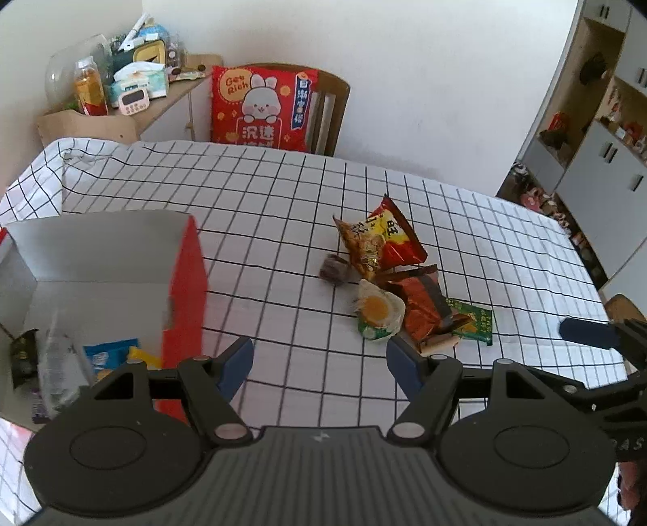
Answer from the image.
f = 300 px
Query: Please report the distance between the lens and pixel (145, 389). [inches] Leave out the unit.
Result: 2.8
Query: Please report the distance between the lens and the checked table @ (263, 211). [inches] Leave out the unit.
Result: 14.6
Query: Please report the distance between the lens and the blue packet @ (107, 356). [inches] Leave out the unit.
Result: 7.9
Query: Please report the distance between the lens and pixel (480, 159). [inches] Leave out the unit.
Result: 36.8
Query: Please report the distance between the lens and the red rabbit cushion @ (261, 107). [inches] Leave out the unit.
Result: 29.8
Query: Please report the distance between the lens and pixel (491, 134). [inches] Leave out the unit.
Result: 33.5
